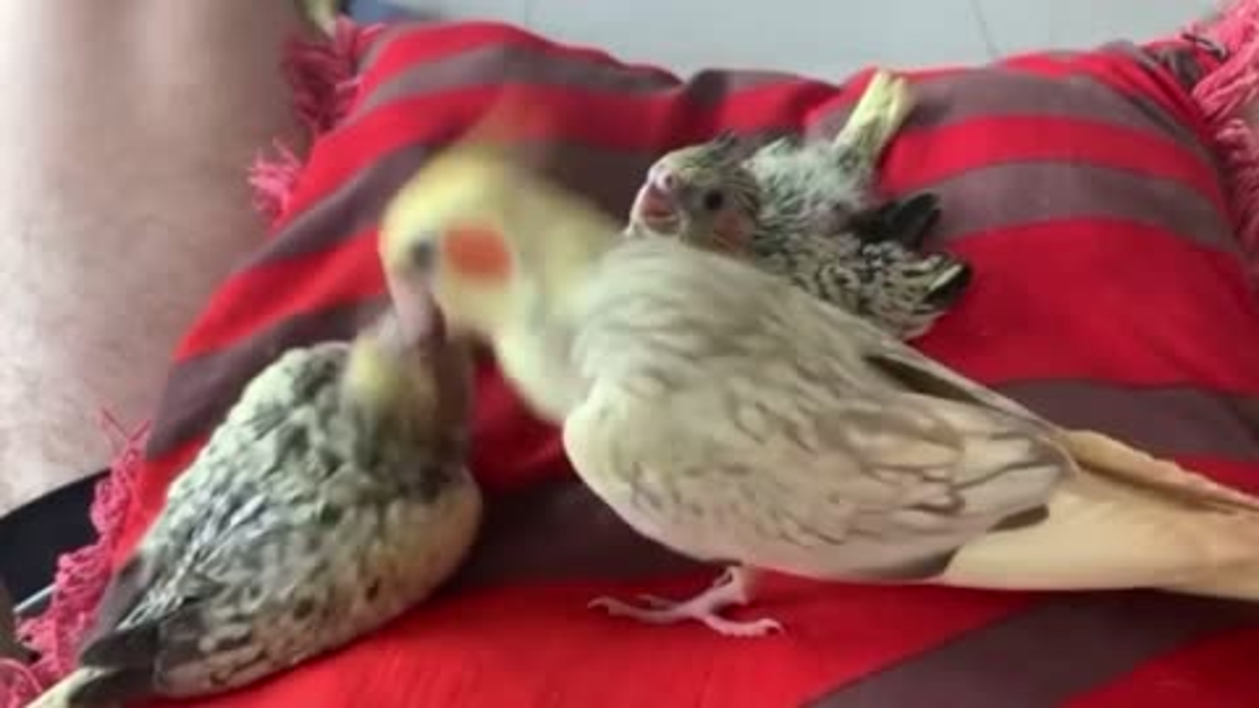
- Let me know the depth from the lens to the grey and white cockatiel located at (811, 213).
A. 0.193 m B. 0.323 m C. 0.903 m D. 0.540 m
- C.
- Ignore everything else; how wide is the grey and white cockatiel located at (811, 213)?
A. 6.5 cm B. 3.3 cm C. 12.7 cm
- A.
